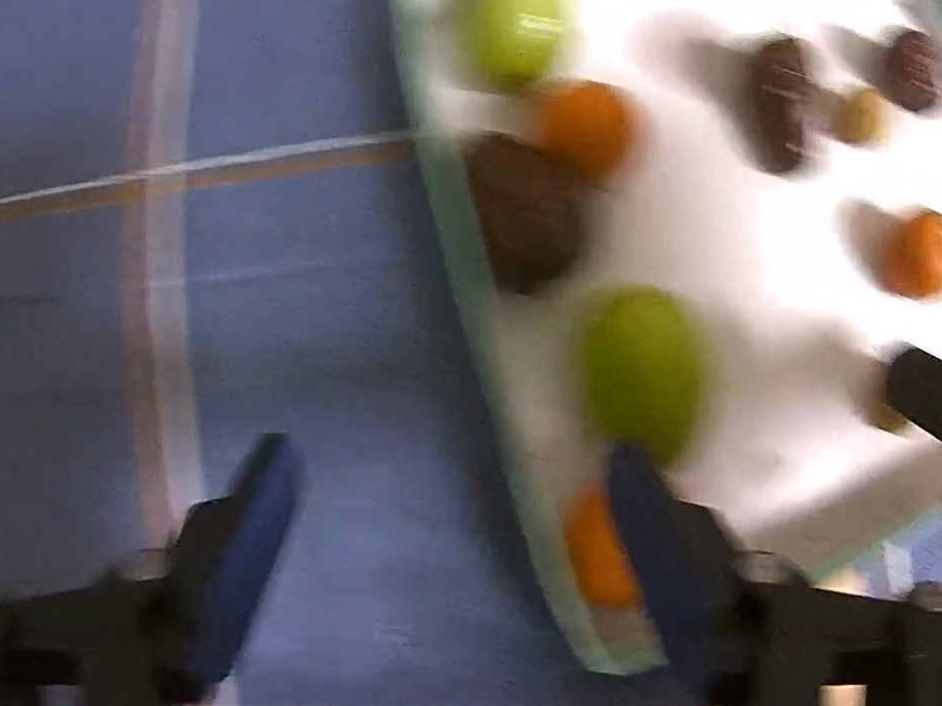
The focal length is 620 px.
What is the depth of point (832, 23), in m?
0.225
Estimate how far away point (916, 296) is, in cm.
17.0
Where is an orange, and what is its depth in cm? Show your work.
Position in the image: (584, 120)
Edges: (542, 95), (628, 150)
Apparent size = √((628 − 542)² + (150 − 95)²) = 102 px
Actual size ≈ 3.0 cm
Depth = focal length × actual size / apparent size = 620 × 3.0 / 102 = 18.2 cm
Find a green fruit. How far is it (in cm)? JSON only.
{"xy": [639, 343], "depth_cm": 14.4}
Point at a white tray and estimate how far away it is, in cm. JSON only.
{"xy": [762, 252], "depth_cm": 18.8}
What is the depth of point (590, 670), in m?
0.147
